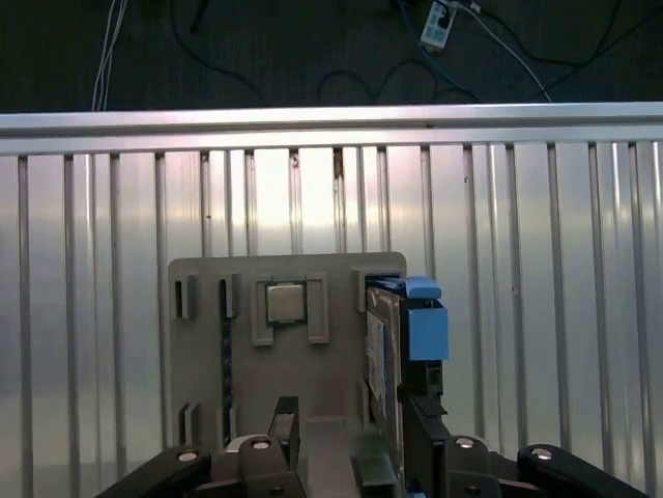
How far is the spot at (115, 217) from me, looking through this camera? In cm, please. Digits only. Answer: 36.5
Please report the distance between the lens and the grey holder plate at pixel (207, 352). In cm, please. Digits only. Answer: 35.2
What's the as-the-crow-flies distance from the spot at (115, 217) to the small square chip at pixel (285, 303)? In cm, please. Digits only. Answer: 17.2
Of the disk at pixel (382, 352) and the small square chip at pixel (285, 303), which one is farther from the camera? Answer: small square chip
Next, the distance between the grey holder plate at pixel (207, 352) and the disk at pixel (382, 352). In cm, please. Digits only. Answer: 16.7
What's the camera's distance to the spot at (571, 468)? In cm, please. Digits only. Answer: 10.4
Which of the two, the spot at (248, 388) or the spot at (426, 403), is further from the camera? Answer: spot at (248, 388)
